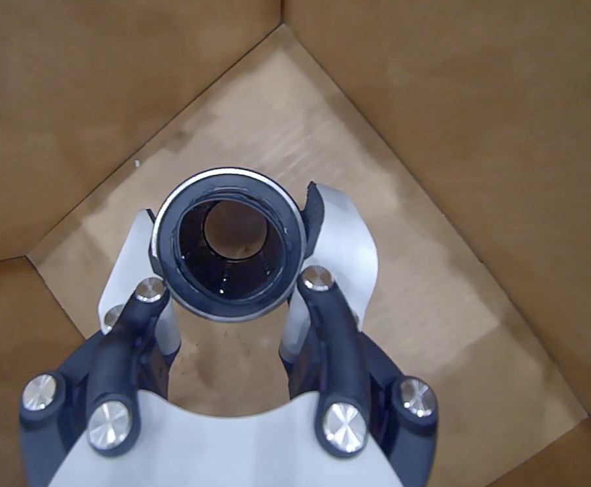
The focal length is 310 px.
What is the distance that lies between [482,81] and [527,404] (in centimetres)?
18.9

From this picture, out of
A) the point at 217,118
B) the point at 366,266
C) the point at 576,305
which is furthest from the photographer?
the point at 217,118

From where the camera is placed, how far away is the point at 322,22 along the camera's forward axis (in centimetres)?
13.1

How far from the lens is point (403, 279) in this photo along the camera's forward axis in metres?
0.183

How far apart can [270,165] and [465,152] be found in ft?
0.305

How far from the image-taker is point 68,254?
174 mm

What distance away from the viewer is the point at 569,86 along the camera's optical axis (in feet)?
0.223

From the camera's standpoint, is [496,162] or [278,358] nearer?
[496,162]

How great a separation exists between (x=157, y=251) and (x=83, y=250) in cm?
11.8

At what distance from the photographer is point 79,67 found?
8.5 cm

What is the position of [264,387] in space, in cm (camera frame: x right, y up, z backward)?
(-1.9, -8.5, -19.1)

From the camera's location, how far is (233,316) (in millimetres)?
107

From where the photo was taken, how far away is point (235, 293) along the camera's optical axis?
0.104 metres

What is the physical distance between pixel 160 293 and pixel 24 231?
5.17 inches

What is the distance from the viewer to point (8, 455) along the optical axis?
0.112m

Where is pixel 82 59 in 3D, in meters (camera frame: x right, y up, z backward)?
(-0.068, 0.059, -0.083)

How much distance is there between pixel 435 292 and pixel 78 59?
195 mm

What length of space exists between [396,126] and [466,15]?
2.97 inches

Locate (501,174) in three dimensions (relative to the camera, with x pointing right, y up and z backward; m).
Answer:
(0.070, 0.024, -0.113)

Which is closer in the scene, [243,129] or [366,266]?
[366,266]

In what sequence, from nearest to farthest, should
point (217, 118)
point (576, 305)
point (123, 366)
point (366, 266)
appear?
1. point (123, 366)
2. point (366, 266)
3. point (576, 305)
4. point (217, 118)

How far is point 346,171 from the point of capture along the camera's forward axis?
174mm
